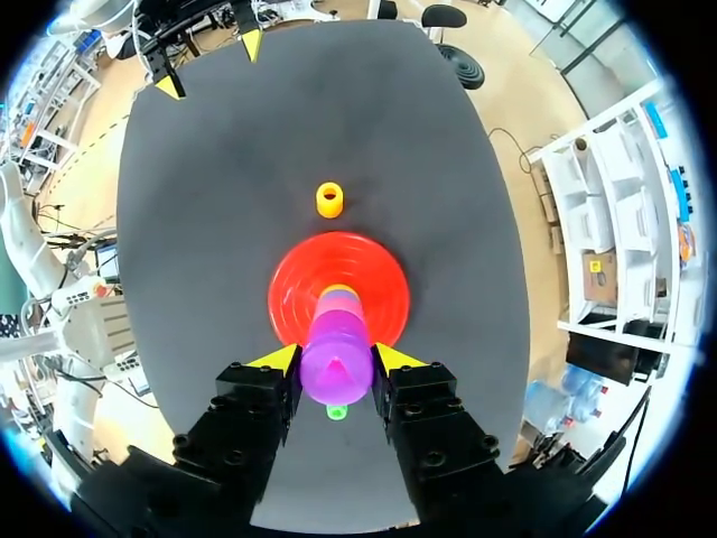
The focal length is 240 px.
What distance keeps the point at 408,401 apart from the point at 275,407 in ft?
0.152

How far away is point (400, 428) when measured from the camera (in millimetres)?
61

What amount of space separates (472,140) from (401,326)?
0.976 feet

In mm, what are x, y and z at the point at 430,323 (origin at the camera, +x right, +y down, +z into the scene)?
(112, 80, 289)

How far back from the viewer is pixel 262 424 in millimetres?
59

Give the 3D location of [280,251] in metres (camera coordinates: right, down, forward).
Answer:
(-0.080, -0.013, 0.288)

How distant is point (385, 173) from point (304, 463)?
45.9cm

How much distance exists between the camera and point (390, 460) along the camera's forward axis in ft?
0.916

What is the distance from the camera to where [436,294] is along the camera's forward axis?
0.290 metres

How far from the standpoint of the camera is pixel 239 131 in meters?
0.291

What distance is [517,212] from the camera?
41.01 inches

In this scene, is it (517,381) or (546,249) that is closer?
(517,381)

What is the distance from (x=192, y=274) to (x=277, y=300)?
0.143m

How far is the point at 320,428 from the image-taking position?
0.281m

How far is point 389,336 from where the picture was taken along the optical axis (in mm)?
268

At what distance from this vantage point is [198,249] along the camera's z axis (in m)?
0.287

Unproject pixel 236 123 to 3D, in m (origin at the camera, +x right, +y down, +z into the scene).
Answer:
(-0.166, -0.212, 0.291)

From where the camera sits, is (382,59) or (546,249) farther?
(546,249)

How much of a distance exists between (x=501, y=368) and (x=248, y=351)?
1.249 feet

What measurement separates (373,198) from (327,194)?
0.231 ft
